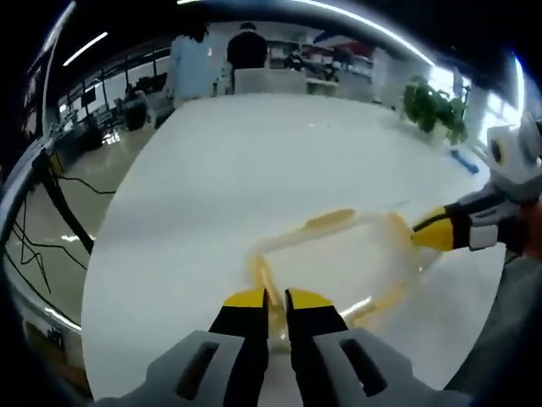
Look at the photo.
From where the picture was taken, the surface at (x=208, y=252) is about 7 inches away.
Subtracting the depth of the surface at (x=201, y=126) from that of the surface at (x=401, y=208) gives -9 inches.
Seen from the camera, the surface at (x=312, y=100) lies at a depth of 31 inches.
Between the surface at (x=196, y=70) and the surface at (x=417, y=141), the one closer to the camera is the surface at (x=417, y=141).
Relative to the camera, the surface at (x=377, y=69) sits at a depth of 134 inches.
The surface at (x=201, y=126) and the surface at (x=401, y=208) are 20 inches apart.
